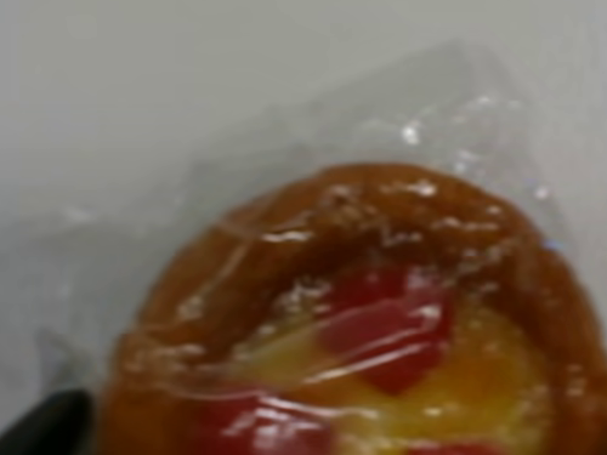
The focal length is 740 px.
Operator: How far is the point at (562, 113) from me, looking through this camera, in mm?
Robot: Maybe 109mm.
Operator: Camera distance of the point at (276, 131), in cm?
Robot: 12.0cm, roughly.
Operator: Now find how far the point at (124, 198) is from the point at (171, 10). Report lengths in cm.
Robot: roughly 3.2cm
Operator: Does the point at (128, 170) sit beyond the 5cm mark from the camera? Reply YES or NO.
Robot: YES
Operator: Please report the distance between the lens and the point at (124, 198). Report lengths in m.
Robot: 0.124m.
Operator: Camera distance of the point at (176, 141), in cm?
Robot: 12.2cm, roughly.
